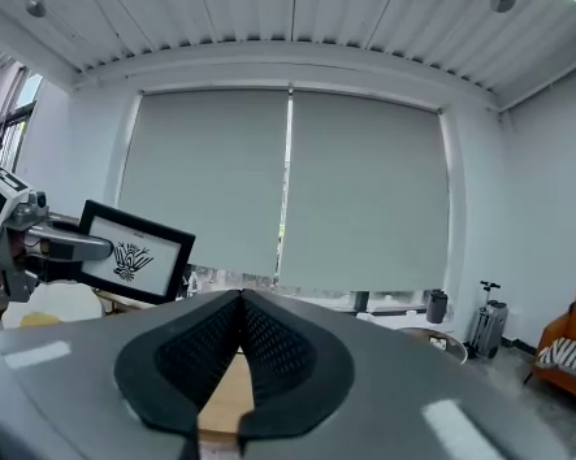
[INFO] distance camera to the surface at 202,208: 164 centimetres.
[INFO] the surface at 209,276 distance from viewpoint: 189 centimetres.
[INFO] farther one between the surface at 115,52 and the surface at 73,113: The surface at 73,113.
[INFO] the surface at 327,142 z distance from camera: 171 centimetres.
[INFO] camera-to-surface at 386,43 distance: 130 centimetres.
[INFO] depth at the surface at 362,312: 183 centimetres.
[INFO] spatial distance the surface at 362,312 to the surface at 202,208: 177 centimetres.
